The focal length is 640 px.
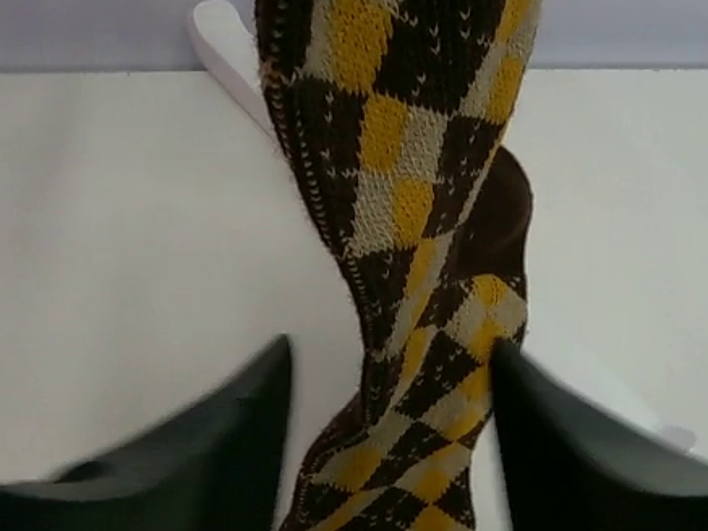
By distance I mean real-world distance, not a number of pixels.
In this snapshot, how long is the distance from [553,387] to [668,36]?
45.7cm

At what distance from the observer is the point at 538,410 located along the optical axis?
0.097m

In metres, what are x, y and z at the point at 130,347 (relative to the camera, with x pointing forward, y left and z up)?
(0.260, 0.089, -0.033)

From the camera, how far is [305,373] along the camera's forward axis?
25.7 cm

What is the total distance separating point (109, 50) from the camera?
40.4 cm

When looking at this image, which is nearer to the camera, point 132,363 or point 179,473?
point 179,473

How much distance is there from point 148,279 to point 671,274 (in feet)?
0.821

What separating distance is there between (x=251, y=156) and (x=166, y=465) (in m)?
0.284

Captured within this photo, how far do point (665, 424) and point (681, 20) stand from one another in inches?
14.24

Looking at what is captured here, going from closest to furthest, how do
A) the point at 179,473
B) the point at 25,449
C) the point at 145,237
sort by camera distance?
the point at 179,473 < the point at 25,449 < the point at 145,237

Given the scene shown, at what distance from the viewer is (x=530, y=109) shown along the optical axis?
0.401 meters

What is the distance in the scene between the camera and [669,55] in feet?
1.564

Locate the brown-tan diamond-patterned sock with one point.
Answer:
(404, 133)

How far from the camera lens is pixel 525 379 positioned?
11.2 centimetres

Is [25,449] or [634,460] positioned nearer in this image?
[634,460]

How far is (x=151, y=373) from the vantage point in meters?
0.253

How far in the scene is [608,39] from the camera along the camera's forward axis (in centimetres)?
46.1

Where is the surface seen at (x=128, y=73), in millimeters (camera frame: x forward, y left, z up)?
(390, 133, 114)
